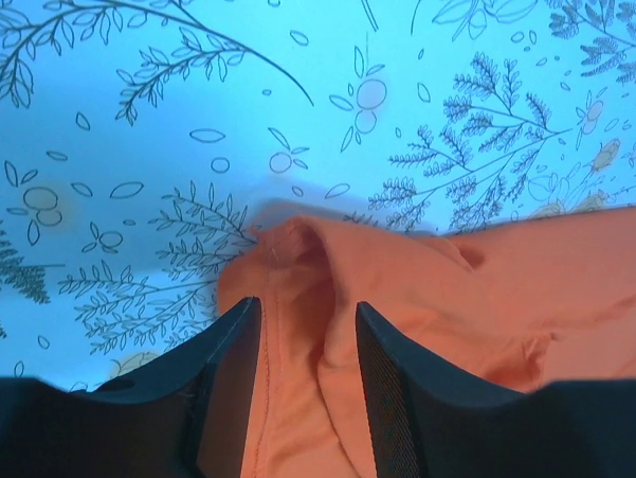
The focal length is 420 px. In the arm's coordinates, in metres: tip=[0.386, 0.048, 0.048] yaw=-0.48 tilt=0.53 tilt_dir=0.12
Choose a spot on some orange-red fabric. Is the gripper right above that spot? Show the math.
Orange-red fabric: at (529, 304)
Going straight down, the gripper lands at: (273, 265)
Error right in the picture ≈ 0.173 m
Error up in the picture ≈ -0.076 m
Picture right, in the arm's axes = (cos(yaw), sin(yaw)) = (cos(-0.48), sin(-0.48)) = (0.887, -0.462)
Picture up, in the arm's axes = (-sin(yaw), cos(yaw)) = (0.462, 0.887)
Move = error right × picture right + error up × picture up = 0.173 × (0.887, -0.462) + (-0.076) × (0.462, 0.887) = (0.118, -0.147) m
Target = tip + move = (0.386, 0.048) + (0.118, -0.147) = (0.504, -0.099) m
Distance to move = √(0.118² + (-0.147)²) = 0.189 m
Lined up (within 0.02 m)? 0.189 ≥ 0.02, so no
